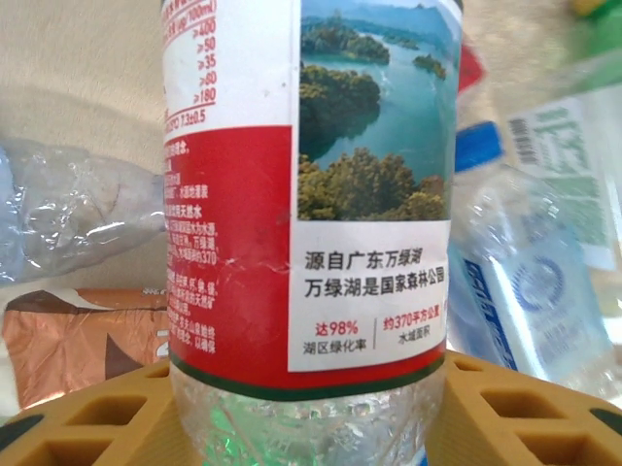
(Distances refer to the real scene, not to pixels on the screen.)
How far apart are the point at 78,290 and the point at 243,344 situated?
0.488 ft

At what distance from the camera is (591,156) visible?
0.611ft

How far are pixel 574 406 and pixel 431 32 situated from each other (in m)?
0.066

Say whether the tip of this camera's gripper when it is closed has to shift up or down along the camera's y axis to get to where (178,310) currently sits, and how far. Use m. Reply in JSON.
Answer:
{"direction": "up", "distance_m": 0.020}

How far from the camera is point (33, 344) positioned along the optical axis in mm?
153

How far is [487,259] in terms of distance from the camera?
0.193 metres

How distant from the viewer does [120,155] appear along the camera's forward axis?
0.205 metres

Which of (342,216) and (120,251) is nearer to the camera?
(342,216)

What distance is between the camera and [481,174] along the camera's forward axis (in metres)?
0.199

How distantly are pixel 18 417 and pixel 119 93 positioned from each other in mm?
181

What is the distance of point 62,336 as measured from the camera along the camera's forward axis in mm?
156

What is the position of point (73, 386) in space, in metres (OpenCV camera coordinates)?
(-0.096, 0.064, 0.154)

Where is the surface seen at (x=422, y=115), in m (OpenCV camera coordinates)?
(0.019, -0.019, 0.061)

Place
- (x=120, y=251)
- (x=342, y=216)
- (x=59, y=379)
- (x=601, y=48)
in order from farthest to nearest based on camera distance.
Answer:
(x=601, y=48) > (x=120, y=251) > (x=59, y=379) > (x=342, y=216)

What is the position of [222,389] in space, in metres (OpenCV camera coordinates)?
(-0.014, 0.026, 0.062)

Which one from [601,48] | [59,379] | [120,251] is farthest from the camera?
[601,48]

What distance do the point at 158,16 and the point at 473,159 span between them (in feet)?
0.603

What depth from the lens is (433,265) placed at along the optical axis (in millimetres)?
67

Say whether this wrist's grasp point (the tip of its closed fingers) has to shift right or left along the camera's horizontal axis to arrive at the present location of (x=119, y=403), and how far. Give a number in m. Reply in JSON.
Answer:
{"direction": "left", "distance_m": 0.037}

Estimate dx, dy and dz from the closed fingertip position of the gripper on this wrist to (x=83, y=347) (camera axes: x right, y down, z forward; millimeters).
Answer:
(-94, 14, 63)

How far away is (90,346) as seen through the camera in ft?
0.515

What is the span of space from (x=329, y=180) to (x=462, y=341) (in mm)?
194

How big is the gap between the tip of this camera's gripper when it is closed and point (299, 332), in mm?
40

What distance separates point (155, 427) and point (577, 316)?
0.713 ft

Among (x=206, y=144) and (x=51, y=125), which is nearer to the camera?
(x=206, y=144)

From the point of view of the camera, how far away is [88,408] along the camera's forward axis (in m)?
0.068
